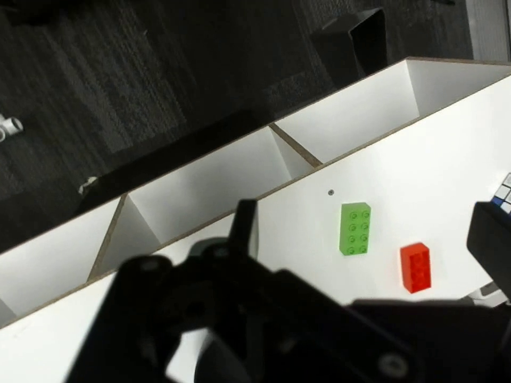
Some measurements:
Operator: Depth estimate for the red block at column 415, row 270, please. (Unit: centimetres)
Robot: 52.1cm
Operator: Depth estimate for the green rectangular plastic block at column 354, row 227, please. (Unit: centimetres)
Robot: 49.0cm
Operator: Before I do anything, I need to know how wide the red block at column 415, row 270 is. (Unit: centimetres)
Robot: 3.7cm
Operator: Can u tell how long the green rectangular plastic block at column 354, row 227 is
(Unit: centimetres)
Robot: 6.8cm
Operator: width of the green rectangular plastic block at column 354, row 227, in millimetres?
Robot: 36mm
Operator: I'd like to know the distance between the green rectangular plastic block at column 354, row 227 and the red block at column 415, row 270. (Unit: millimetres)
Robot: 109mm
